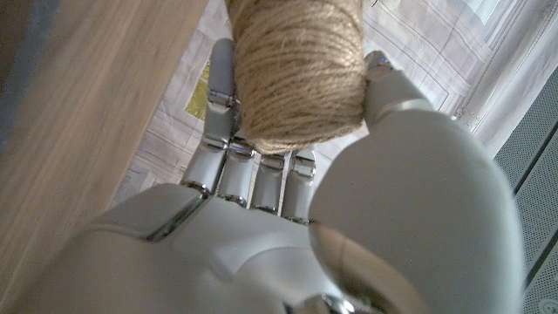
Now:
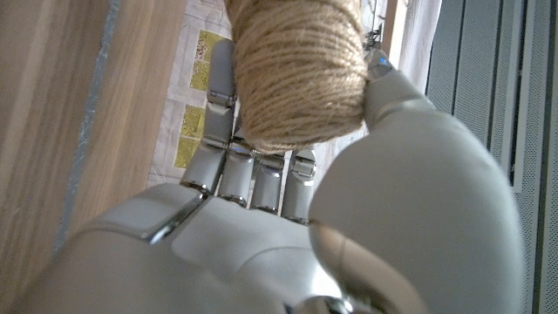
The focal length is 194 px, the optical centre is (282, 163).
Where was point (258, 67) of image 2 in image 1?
moved
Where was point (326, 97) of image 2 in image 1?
moved
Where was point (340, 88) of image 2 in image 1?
moved
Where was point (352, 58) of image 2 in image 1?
moved
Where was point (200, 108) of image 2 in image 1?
hidden
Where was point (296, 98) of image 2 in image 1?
moved
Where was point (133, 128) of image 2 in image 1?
[137, 48]
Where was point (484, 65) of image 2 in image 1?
out of view
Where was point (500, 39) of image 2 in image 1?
out of view
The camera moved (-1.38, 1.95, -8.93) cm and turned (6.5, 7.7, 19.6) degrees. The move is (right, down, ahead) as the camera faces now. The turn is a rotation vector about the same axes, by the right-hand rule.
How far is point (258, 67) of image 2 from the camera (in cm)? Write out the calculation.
Same point in image 1: it moved, so can't triangulate
Depth ≈ 7.8 cm
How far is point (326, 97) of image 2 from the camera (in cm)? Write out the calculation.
Same point in image 1: it moved, so can't triangulate
Depth ≈ 7.6 cm
